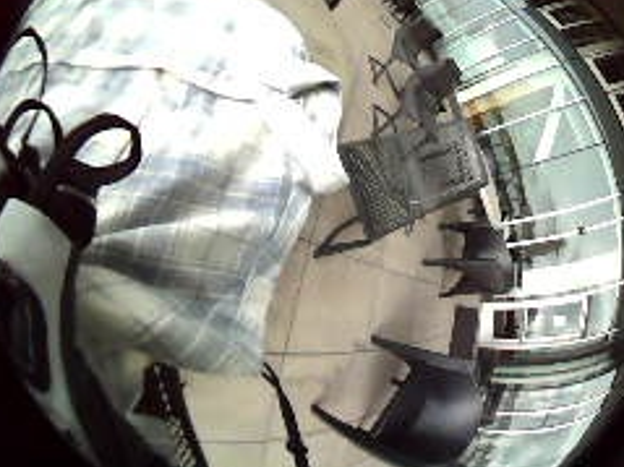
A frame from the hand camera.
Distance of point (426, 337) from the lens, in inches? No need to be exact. The distance from the camera to point (426, 337) is 61in.
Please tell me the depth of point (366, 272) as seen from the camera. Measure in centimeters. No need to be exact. The depth of point (366, 272) is 112cm.
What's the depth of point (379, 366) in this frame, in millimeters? The distance from the camera to point (379, 366) is 1189mm.
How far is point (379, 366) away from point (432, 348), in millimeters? The 3D distance between point (379, 366) and point (432, 348) comes to 857mm.
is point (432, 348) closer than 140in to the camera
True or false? True.
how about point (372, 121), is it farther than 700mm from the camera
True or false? True.
